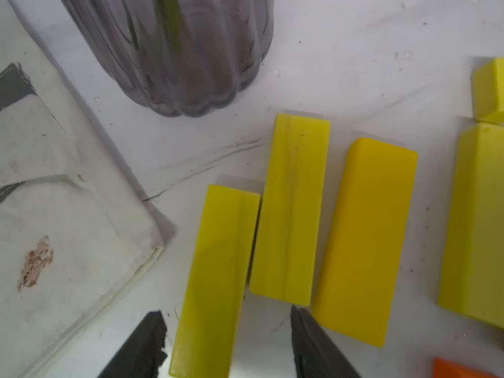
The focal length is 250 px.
<question>How long do you think the crosswise yellow block near (368, 226) is?
[a] 6.1 centimetres [b] 4.1 centimetres [c] 2.7 centimetres [d] 9.1 centimetres</question>
<answer>d</answer>
<question>distance camera the crosswise yellow block near (368, 226)
[a] 12.3 centimetres [b] 23.2 centimetres</question>
<answer>a</answer>
